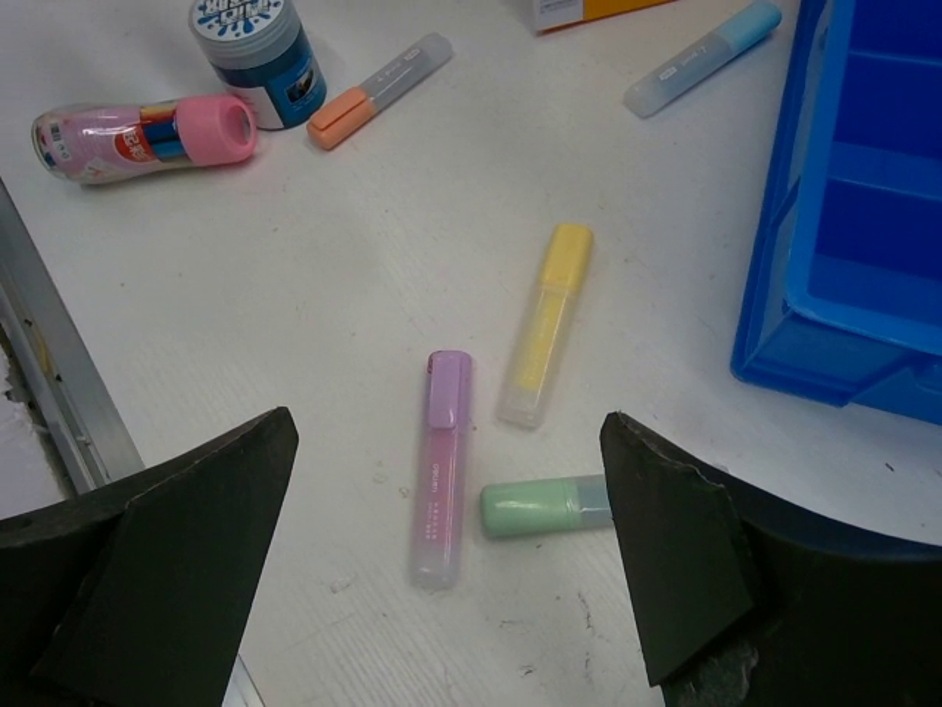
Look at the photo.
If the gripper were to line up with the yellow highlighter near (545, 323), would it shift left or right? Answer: right
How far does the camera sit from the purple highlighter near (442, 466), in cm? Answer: 28.2 cm
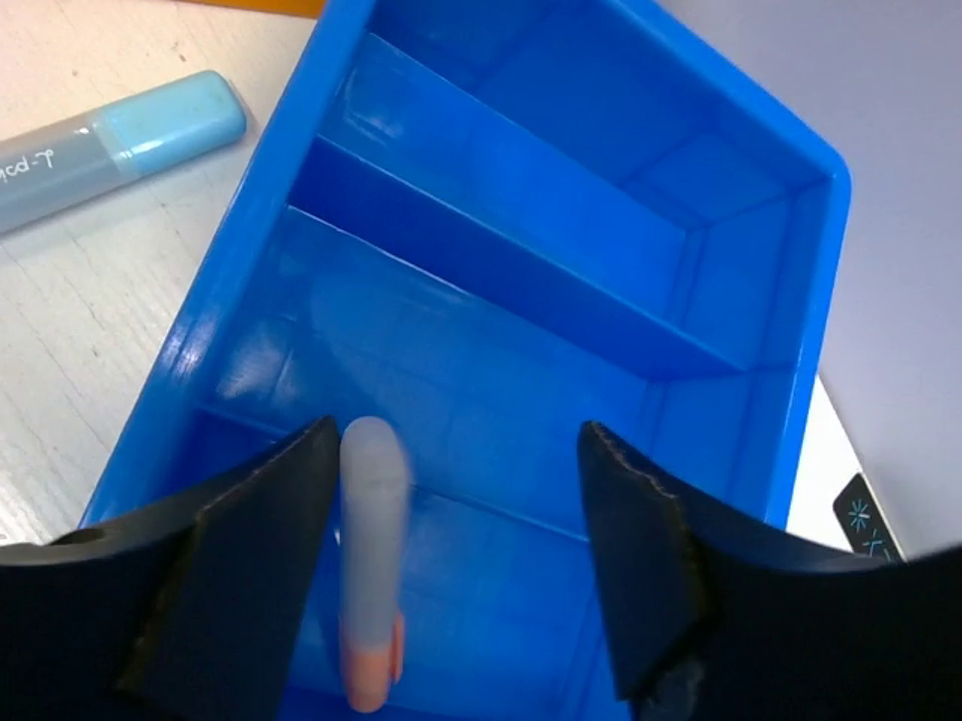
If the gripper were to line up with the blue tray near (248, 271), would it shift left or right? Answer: left
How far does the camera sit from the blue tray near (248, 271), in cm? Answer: 13.5 cm
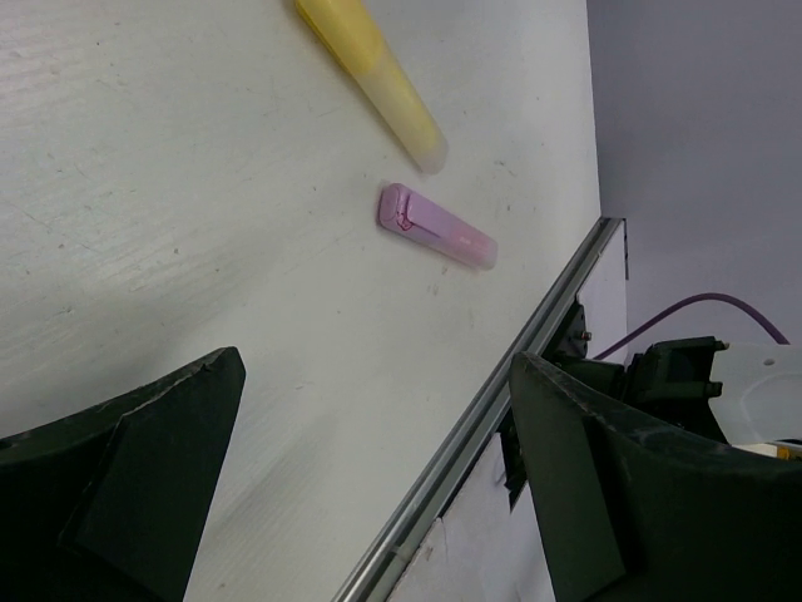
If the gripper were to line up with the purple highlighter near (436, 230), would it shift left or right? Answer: right
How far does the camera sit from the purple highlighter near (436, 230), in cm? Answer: 27.0 cm
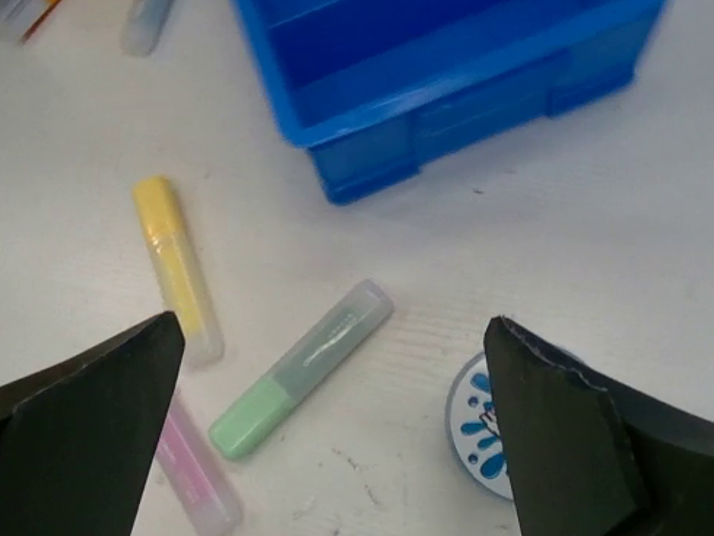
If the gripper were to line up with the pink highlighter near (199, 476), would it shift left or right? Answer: left
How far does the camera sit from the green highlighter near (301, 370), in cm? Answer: 29.6 cm
